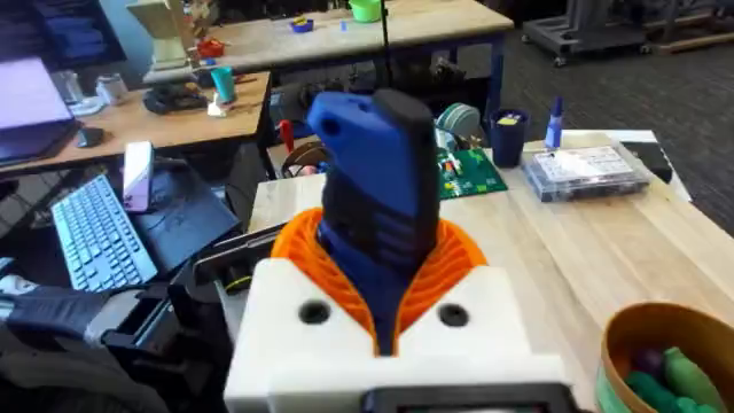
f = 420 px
[request] how about pixel (648,115), is it farther than 20 ft from the camera
Answer in JSON.
[reply] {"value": false}
[request] Distance, pixel (641,356) to pixel (648,115)? [feet] Answer in JSON.
[reply] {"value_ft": 9.4}
[request] Camera-wise, pixel (84,88) or pixel (110,157), which is closer? Answer in JSON.
[reply] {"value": "pixel (110,157)"}
